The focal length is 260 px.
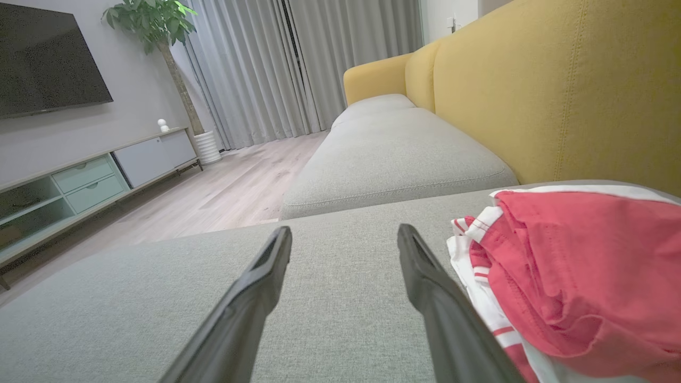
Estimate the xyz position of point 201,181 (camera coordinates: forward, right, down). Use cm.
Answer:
(250.4, -133.2, -29.9)

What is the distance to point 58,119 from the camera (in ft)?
6.146

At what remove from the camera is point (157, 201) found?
221.0 cm

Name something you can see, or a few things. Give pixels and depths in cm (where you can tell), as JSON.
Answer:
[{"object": "leafy plant", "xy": [154, 21], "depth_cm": 253.6}, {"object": "low cabinet", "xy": [80, 175], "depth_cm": 172.1}, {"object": "dark TV", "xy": [48, 58]}]

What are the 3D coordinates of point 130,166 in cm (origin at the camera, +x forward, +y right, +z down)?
(206.7, -169.4, -37.5)

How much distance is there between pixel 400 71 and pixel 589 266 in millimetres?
2680

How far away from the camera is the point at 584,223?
17.1cm

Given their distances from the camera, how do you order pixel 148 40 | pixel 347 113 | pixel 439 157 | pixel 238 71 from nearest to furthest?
pixel 439 157 → pixel 347 113 → pixel 148 40 → pixel 238 71

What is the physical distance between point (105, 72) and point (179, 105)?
84.5 centimetres

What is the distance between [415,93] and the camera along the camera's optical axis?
74.58 inches

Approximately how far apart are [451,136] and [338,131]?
0.603m

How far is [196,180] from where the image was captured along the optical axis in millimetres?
2596

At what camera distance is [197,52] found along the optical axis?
335.3 cm

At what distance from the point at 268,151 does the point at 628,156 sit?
9.962 feet

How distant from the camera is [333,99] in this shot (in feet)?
11.354

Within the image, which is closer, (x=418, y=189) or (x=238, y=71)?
(x=418, y=189)

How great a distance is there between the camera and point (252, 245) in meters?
0.385

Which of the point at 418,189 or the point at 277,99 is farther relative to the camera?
the point at 277,99
